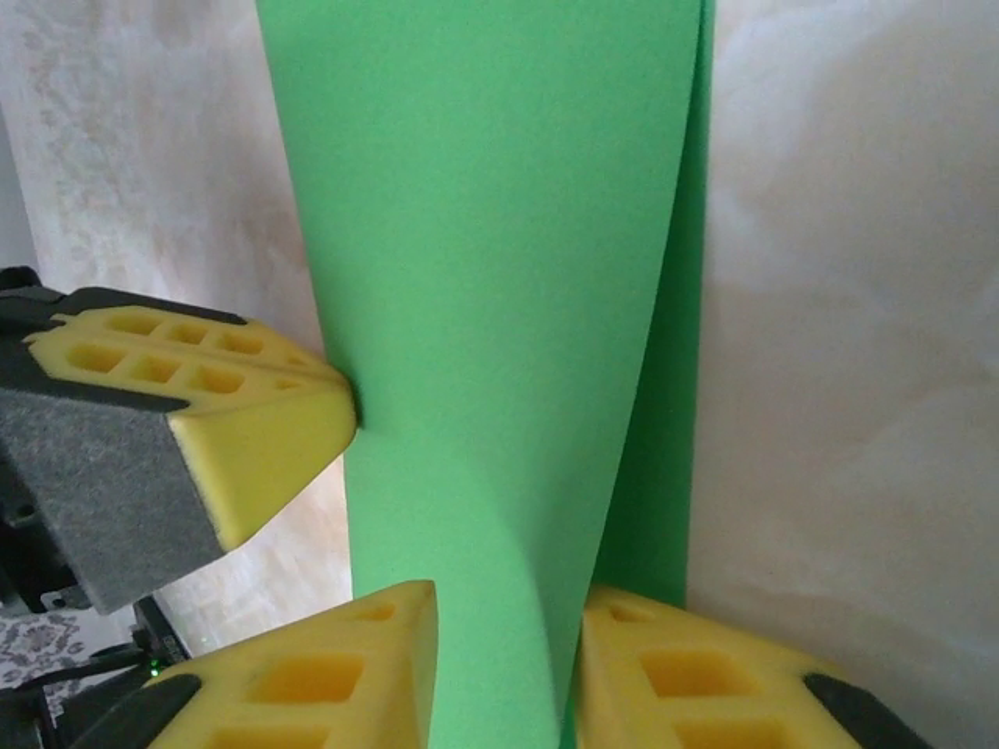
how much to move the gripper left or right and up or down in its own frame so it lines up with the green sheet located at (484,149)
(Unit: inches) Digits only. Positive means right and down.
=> -0.1, -2.5
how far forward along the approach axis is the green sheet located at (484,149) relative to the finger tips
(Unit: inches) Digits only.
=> 1.3
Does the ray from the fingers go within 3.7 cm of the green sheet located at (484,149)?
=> Nope.
